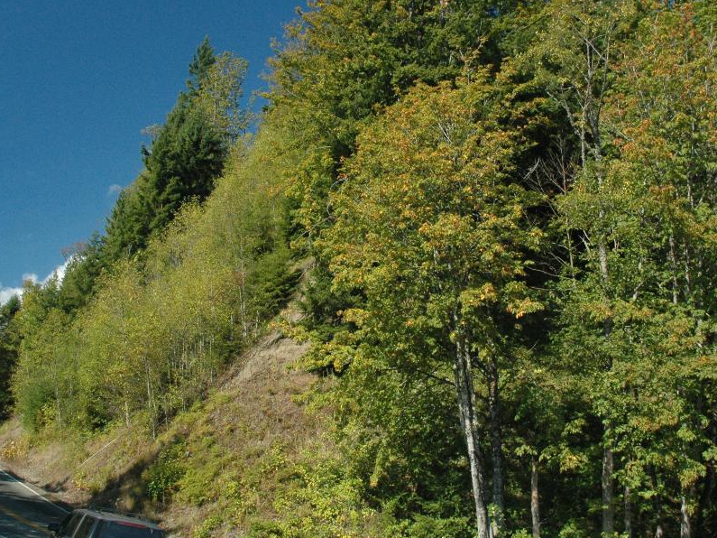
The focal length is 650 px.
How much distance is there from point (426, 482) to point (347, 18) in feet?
60.6

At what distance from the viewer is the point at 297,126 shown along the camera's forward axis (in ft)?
92.0

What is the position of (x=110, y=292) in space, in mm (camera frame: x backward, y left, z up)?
(-37597, 14691, -1351)

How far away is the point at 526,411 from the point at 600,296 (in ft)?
10.8

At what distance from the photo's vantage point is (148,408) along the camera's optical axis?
3198cm

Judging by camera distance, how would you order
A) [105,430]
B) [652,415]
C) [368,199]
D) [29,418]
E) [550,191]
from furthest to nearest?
[29,418]
[105,430]
[550,191]
[368,199]
[652,415]

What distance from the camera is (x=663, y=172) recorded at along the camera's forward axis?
14.7 metres

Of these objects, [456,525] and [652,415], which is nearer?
[652,415]

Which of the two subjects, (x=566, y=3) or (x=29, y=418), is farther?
(x=29, y=418)

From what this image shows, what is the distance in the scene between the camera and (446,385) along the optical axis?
57.2 ft

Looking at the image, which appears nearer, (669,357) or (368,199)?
(669,357)

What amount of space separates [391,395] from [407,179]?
214 inches

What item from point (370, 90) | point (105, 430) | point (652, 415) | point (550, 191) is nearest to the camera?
point (652, 415)

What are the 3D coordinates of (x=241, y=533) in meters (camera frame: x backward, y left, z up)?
(-20.24, 3.70, -8.30)

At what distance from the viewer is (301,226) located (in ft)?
98.5

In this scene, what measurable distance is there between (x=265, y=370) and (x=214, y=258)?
28.6 ft

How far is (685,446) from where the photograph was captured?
13703mm

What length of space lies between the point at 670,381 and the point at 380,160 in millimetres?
8255

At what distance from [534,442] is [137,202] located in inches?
1734

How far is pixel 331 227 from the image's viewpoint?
17978mm

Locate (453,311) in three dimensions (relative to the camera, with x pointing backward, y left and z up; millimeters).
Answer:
(-15654, -2254, -1022)

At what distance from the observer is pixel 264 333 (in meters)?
32.2

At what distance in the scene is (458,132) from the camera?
53.0 feet
